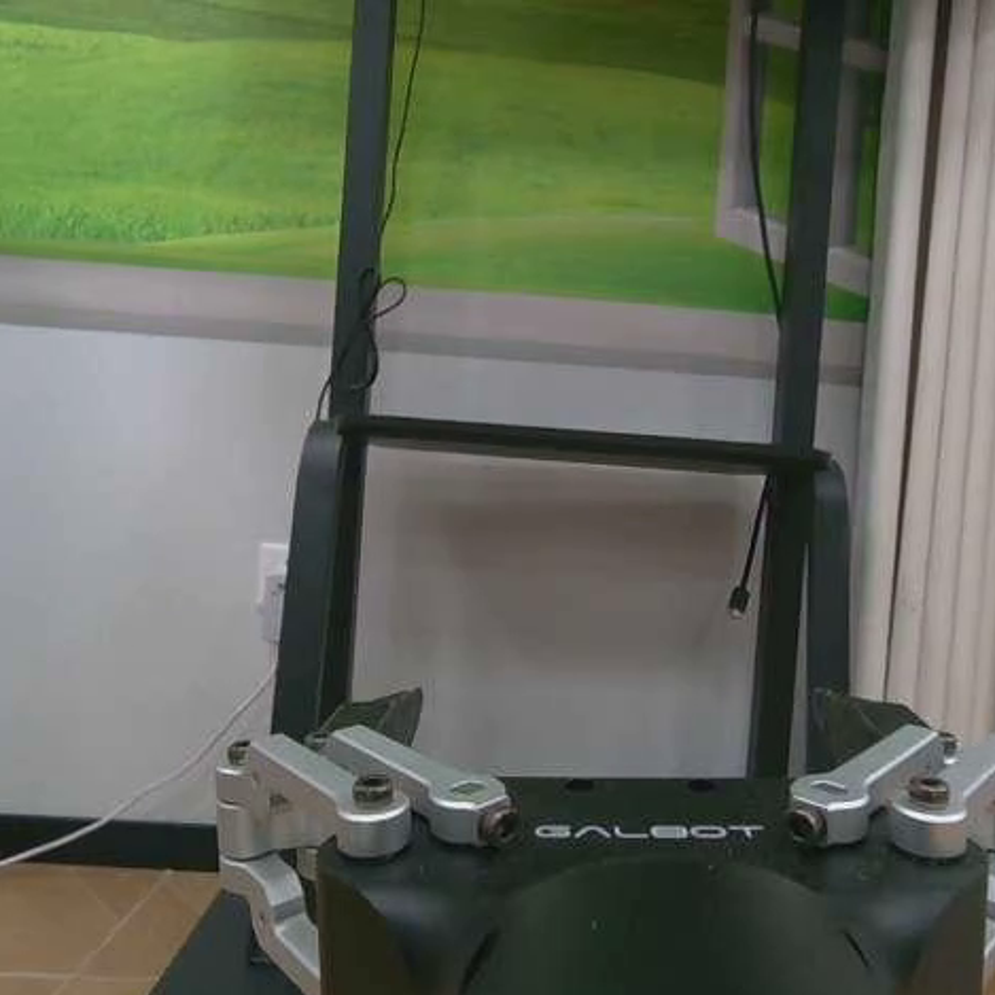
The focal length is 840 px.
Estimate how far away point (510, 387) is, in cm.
107.7
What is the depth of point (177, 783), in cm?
107.7
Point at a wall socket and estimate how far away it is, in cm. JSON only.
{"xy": [266, 582], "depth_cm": 106.2}
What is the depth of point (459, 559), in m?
1.08
